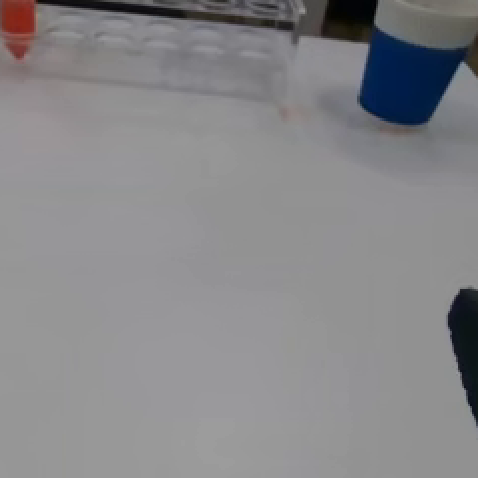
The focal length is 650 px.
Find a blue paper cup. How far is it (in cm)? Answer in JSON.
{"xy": [428, 17], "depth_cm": 43.3}
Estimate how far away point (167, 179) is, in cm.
42.1
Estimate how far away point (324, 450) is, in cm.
27.7
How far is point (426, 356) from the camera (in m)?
0.33
